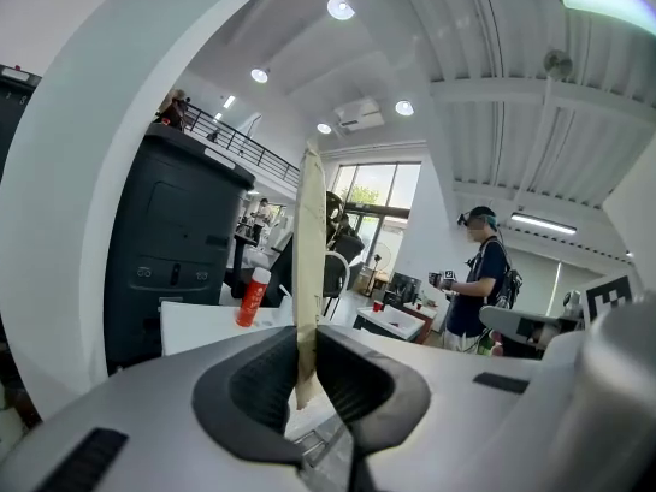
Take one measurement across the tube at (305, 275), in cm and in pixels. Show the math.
Actual size ≈ 1.9 cm
Opposite edges: (291, 275), (323, 276)
Size in pixels = √((323 - 291)² + (276 - 275)²) = 32 px
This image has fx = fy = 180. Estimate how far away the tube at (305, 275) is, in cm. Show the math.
Distance from the camera = focal length × actual size / size in pixels = 180 × 1.9 / 32 = 10.7 cm
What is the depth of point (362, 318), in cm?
121.4
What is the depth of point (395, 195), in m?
4.885
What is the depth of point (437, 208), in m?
3.785
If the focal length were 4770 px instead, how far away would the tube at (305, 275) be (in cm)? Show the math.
Distance from the camera = focal length × actual size / size in pixels = 4770 × 1.9 / 32 = 283.2 cm
